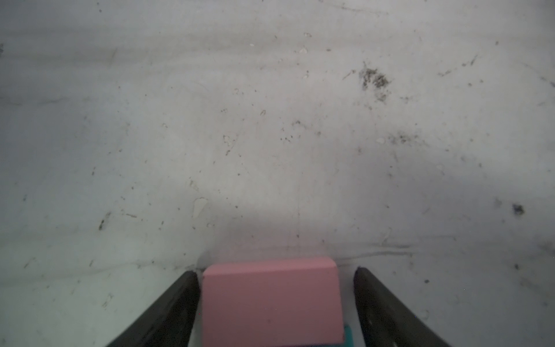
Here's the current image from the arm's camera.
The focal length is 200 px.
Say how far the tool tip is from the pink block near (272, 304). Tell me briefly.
approx 11 millimetres

